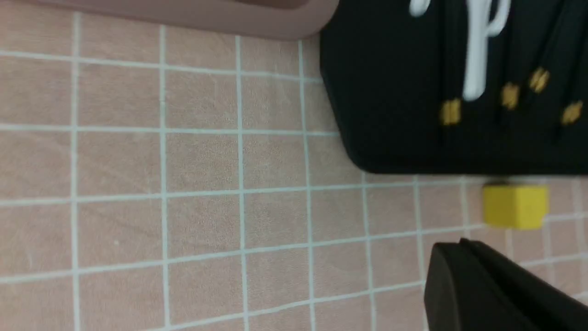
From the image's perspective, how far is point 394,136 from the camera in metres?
0.323

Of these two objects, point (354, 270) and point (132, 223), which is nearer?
point (132, 223)

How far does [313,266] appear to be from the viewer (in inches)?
11.44

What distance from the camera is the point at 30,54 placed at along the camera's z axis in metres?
0.237

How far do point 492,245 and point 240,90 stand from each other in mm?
248

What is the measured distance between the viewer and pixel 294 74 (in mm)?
299

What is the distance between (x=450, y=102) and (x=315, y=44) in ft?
0.410

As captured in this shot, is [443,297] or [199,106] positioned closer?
[443,297]

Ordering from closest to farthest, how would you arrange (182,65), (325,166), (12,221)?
(12,221) → (182,65) → (325,166)

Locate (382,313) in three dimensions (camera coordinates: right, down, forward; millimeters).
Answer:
(64, 106, 309)

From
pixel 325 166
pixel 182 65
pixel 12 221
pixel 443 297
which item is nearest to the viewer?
pixel 443 297

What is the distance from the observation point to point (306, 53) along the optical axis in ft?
0.999

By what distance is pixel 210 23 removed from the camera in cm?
19.3

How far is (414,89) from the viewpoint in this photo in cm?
33.3

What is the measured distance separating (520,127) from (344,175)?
18.5 cm

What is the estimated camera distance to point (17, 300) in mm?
224

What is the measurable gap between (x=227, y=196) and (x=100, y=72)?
107mm

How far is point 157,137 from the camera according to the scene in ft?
0.847

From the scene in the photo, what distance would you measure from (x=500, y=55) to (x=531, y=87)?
46mm

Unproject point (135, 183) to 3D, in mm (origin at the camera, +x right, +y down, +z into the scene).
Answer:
(-97, 8, 251)

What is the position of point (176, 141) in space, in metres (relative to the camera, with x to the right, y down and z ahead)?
(-0.076, -0.018, 0.262)

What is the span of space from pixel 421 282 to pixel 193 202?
0.187 meters
